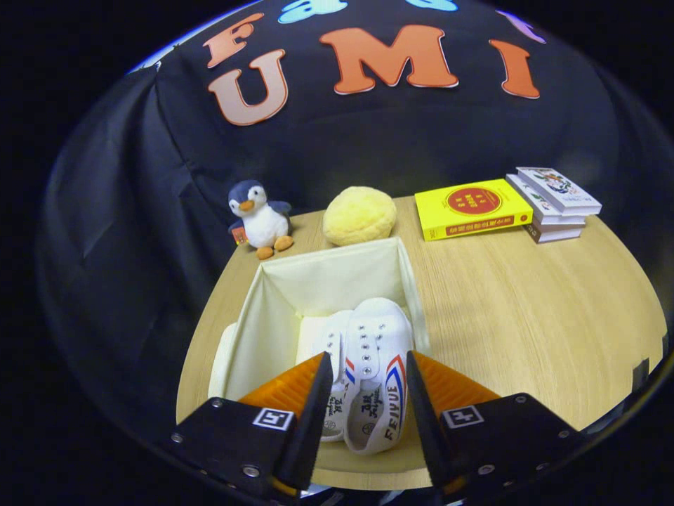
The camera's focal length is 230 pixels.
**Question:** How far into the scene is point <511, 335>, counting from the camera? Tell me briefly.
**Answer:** Point <511, 335> appears at a camera distance of 0.258 m.

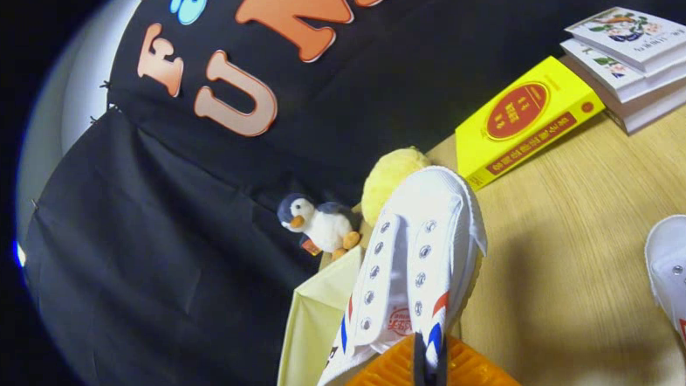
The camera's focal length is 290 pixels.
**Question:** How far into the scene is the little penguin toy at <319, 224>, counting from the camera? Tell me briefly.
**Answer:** The little penguin toy at <319, 224> appears at a camera distance of 0.711 m.

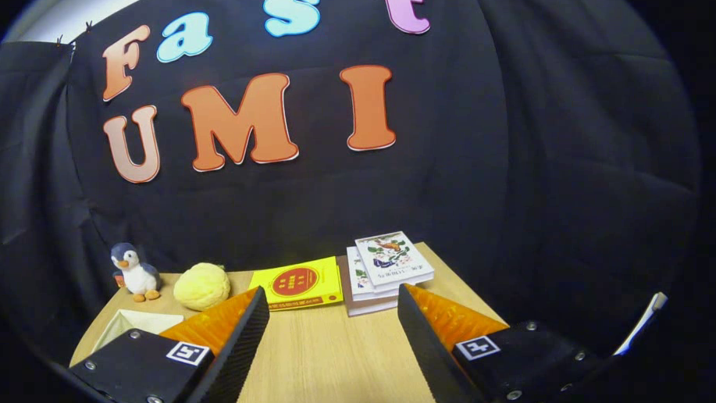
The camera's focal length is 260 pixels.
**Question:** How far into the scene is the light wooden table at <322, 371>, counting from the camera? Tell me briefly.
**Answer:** The light wooden table at <322, 371> appears at a camera distance of 0.399 m.

